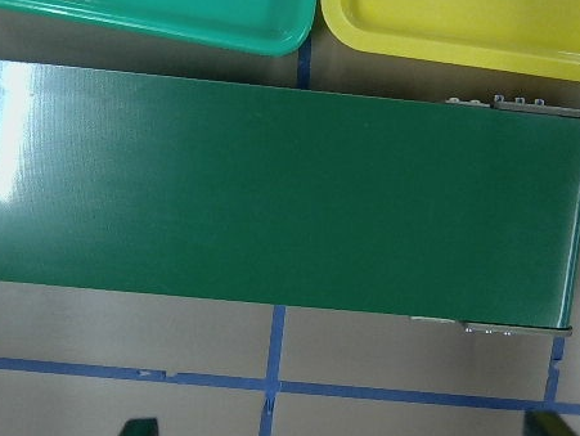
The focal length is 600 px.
From the camera's point of view, which is nearer: the point at 217,319 or the point at 324,265?
Answer: point at 324,265
